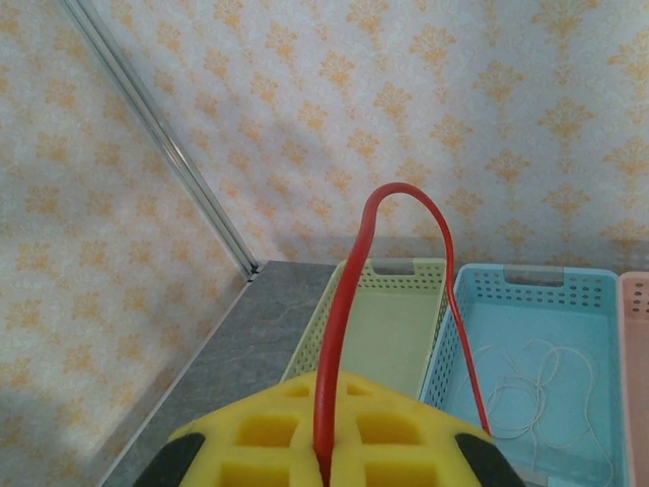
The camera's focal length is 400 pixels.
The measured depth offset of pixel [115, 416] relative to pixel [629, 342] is 23.8 cm.
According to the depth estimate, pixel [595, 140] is 48.8 cm from the camera.
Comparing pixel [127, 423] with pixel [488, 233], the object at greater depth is pixel [127, 423].
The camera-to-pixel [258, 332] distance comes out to 81.7 cm.
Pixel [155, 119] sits 80.0 cm from the camera.
